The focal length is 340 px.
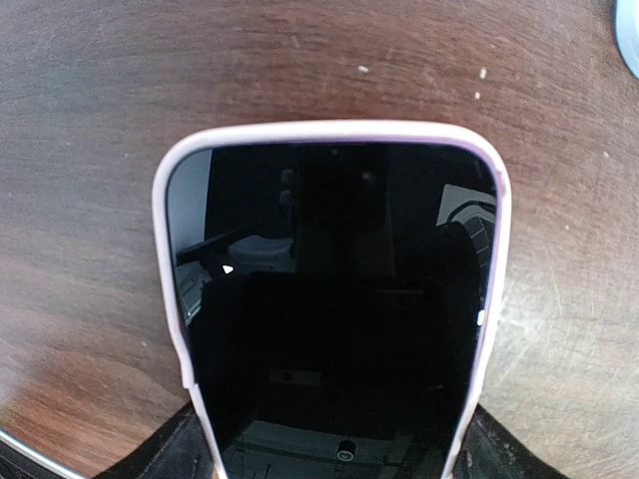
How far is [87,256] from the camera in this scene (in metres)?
0.081

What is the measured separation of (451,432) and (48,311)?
13.7cm

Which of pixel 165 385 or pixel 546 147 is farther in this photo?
pixel 165 385

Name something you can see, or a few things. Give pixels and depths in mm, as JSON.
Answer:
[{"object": "phone", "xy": [329, 299], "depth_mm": 79}, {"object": "brown table", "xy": [90, 120], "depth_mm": 70}]

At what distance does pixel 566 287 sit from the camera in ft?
0.265

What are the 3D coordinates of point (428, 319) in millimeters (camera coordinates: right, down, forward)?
(25, 17, 80)

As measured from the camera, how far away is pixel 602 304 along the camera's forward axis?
0.270 feet

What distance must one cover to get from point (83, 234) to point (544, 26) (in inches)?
5.44

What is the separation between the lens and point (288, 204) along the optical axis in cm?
7.5

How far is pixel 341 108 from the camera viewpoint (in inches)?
2.75

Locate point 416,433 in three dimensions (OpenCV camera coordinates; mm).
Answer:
(26, 54, 86)

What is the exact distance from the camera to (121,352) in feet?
0.294

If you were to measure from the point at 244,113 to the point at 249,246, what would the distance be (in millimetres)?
31

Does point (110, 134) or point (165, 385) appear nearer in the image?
point (110, 134)

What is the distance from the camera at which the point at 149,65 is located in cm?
6.7

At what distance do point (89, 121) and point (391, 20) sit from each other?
0.266 feet

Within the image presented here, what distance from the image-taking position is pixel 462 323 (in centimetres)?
7.9
